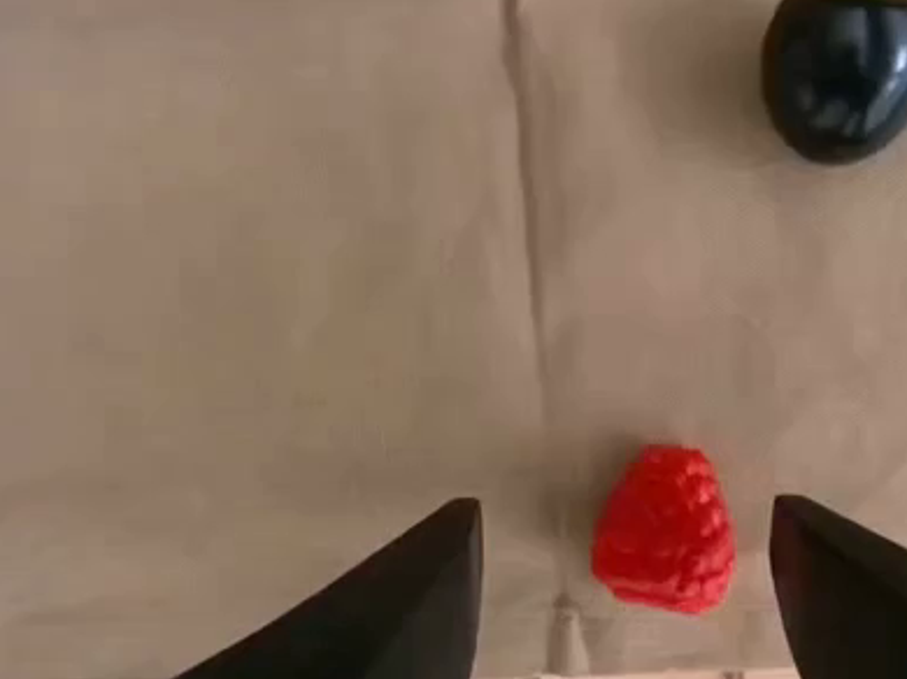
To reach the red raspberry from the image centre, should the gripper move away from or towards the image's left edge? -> away from
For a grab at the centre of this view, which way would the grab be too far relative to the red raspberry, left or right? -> left
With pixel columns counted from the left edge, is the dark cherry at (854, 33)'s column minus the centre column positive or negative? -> positive
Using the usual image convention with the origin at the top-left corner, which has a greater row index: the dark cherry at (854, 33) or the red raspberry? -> the red raspberry
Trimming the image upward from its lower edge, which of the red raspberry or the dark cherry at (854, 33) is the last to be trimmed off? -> the dark cherry
